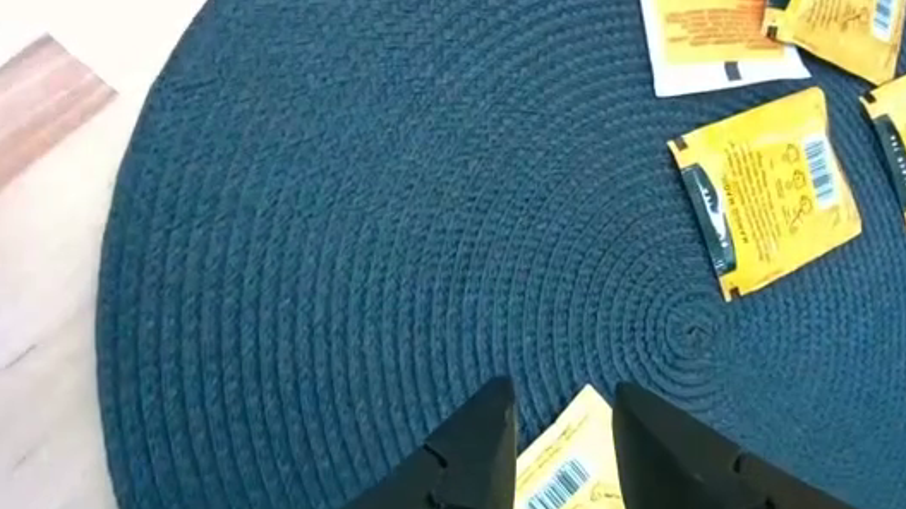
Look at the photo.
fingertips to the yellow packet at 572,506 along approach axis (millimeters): 55
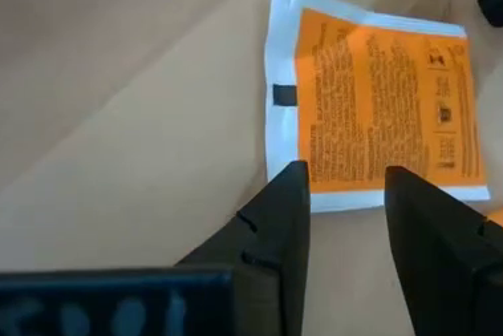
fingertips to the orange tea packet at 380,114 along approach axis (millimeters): 35
